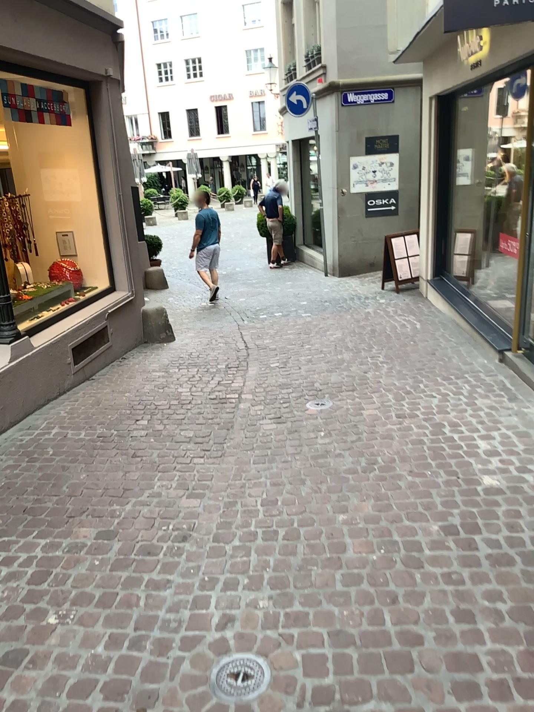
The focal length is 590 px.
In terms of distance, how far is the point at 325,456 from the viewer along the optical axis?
364 centimetres

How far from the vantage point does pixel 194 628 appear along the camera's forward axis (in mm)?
2221

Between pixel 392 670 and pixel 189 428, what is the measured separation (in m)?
2.52

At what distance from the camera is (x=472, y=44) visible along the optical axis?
3096mm

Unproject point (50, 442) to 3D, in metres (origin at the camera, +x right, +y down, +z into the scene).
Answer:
(-1.47, 0.64, 4.03)

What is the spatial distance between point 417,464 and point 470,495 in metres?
0.43

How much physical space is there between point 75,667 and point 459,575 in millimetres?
1497

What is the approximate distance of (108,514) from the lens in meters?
3.06

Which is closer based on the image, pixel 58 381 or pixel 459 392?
pixel 459 392

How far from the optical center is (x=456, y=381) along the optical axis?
15.5ft

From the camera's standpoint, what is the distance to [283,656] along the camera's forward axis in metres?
2.05

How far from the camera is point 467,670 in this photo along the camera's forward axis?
1.93m

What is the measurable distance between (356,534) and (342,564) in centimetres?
25

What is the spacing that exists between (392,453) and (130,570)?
1716 millimetres

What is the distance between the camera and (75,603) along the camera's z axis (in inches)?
93.7

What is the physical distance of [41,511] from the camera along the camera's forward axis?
10.2 feet

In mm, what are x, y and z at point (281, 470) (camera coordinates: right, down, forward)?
(89, 721, 3498)

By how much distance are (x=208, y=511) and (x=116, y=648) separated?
98 centimetres

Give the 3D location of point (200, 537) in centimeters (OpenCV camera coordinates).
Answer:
(-31, 90, 283)
